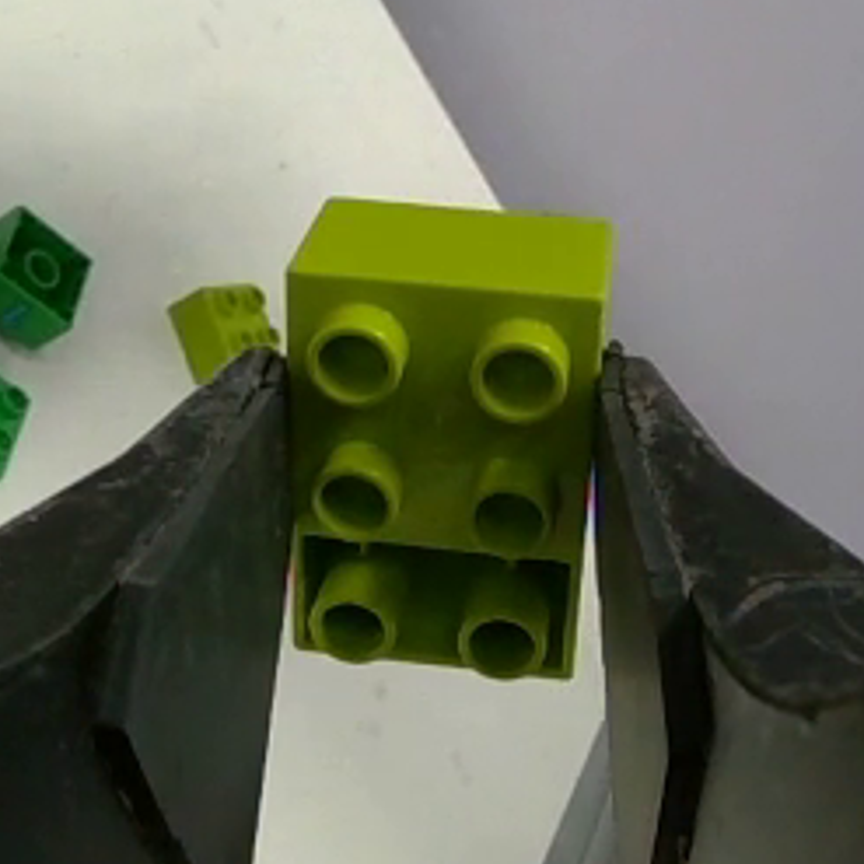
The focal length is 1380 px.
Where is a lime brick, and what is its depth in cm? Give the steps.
Pixel: (445, 432)
Endpoints: (418, 664), (455, 207)
Size in pixels = √((455 − 418)² + (664 − 207)²) = 458 px
Actual size ≈ 5.0 cm
Distance = focal length × actual size ÷ size in pixels = 1380 × 5.0 ÷ 458 = 15.1 cm
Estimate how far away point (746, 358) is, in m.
0.850
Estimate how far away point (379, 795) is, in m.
0.491
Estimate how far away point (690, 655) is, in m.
0.074
